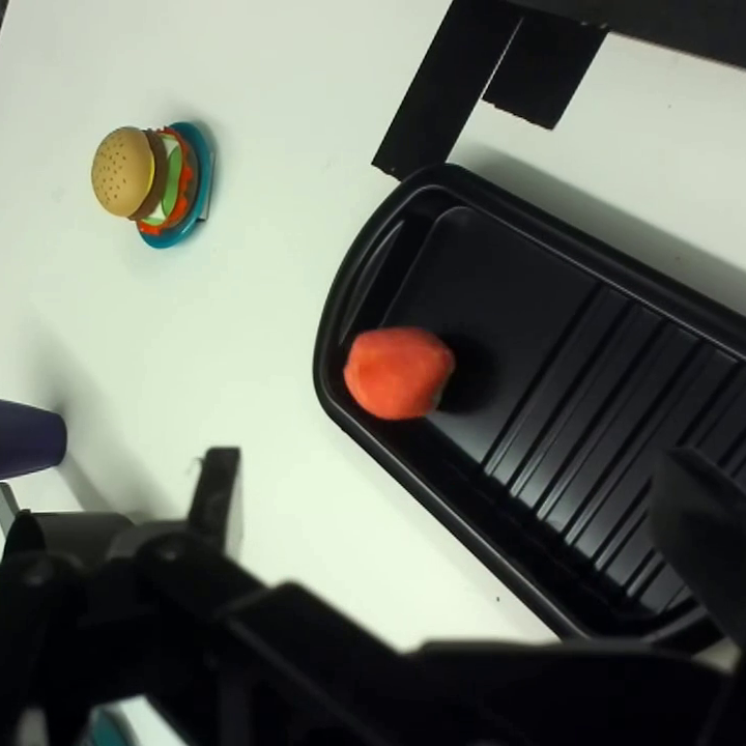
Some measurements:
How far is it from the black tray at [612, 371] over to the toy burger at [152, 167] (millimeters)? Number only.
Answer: 360
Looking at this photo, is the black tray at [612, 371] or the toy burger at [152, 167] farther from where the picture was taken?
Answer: toy burger
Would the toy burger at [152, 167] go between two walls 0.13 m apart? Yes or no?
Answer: Yes.
